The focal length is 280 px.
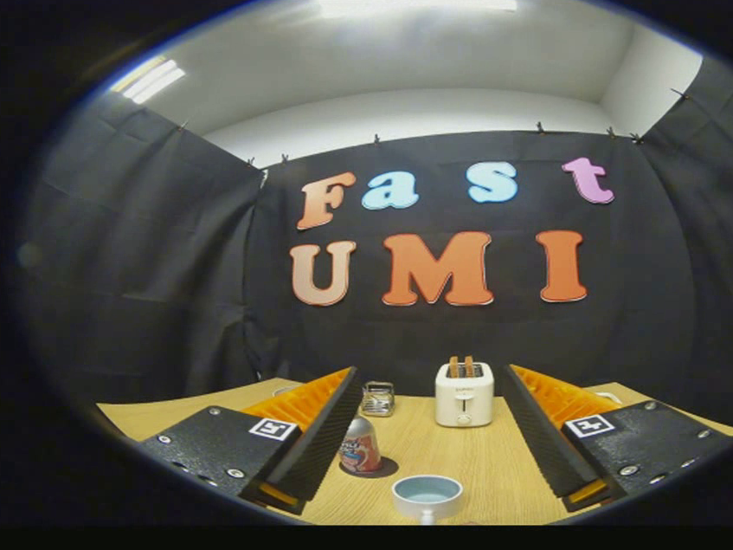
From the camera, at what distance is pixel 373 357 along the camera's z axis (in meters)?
1.047

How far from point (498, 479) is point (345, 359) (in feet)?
2.729

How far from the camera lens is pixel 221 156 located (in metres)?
1.273

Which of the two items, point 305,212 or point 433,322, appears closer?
point 433,322

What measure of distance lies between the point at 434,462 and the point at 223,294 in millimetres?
1257

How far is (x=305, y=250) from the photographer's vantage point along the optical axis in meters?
1.266

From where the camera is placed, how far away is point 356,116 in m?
1.495

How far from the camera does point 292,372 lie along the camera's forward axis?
1.227 m

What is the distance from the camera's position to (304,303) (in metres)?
1.235

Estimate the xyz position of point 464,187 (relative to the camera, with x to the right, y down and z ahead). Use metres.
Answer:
(0.356, -0.381, 0.974)

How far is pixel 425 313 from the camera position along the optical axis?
97.8 cm

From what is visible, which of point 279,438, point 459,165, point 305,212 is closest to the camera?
point 279,438

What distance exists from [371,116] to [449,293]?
1295mm

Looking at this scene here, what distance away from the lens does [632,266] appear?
2.134 ft

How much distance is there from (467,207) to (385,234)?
0.337 m

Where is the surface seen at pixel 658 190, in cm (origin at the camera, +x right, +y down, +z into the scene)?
(108.1, -38.6, 59.0)

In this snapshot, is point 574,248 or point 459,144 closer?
point 574,248

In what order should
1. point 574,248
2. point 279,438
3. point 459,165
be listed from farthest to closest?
point 459,165 → point 574,248 → point 279,438

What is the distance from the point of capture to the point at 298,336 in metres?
1.231

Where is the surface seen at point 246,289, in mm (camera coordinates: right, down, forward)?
(-636, 87, 1395)

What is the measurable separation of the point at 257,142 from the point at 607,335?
2447 mm

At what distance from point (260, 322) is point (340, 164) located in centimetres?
95.5
